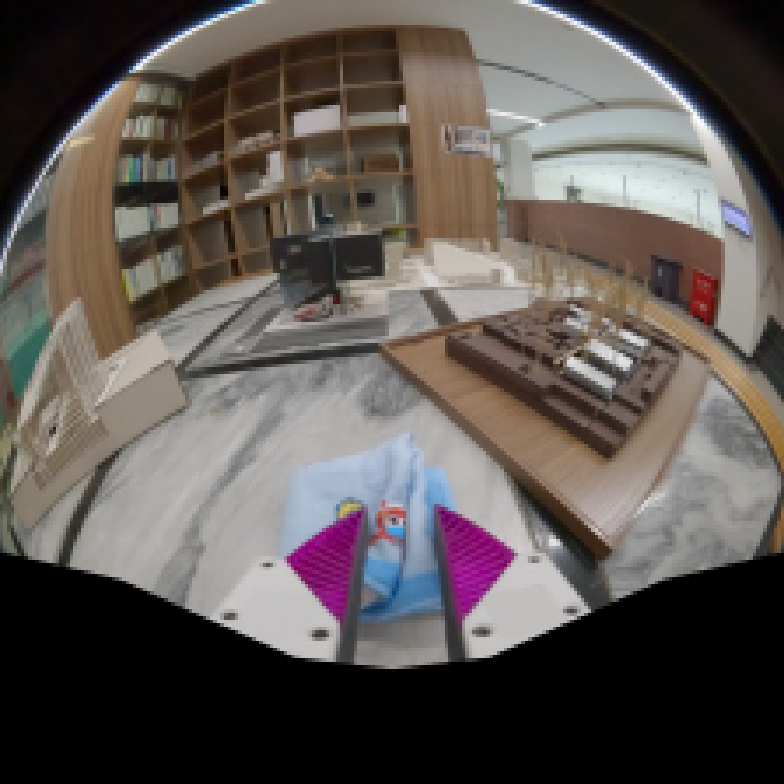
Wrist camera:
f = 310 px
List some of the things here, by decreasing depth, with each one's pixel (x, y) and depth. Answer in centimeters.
- white architectural model: [456, 264]; 95.6 cm
- dark brown architectural model: [568, 362]; 34.5 cm
- brown wooden tray: [596, 498]; 21.8 cm

